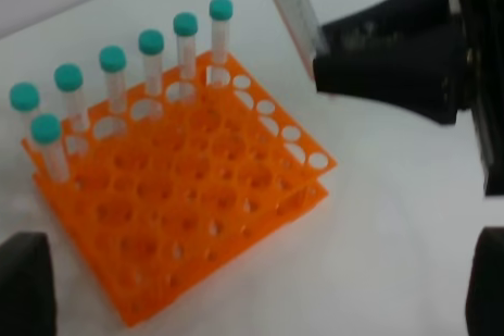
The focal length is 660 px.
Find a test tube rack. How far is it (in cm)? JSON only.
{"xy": [171, 195], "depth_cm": 52.9}
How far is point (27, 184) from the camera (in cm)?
58.3
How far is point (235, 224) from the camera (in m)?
0.526
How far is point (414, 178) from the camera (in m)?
0.608
